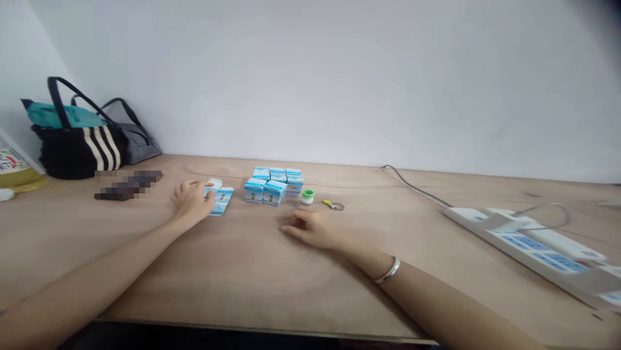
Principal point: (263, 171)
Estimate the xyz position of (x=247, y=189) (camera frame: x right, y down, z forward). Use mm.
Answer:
(-38, 57, 377)

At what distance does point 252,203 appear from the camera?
407 mm

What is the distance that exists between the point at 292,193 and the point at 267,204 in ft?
0.273

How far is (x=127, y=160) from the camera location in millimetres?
562

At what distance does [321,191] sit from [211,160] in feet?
1.543

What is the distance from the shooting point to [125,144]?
0.532 m

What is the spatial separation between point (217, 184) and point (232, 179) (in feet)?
0.169

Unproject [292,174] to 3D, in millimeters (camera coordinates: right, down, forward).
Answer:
(84, 10, 439)

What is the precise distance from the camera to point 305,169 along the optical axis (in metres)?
0.647

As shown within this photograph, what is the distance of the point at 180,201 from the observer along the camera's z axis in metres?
0.317

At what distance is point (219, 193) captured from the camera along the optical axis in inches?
16.81

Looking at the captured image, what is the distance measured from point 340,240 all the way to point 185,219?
26.9 centimetres

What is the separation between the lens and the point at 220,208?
1.190 ft

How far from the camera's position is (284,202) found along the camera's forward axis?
0.415m

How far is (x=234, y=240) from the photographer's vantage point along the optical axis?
29.6cm

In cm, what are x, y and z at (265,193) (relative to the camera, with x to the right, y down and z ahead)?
(0.6, 7.2, 38.5)

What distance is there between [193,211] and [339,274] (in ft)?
0.934

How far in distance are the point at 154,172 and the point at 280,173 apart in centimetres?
41.0
